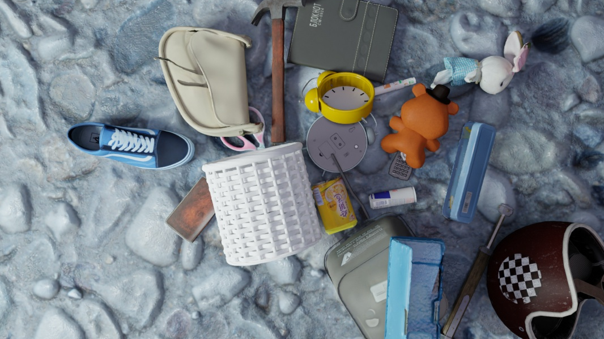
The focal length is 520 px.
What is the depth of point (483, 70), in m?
1.00
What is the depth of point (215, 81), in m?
0.95
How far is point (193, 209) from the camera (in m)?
1.05
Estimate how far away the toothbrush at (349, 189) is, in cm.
104.4
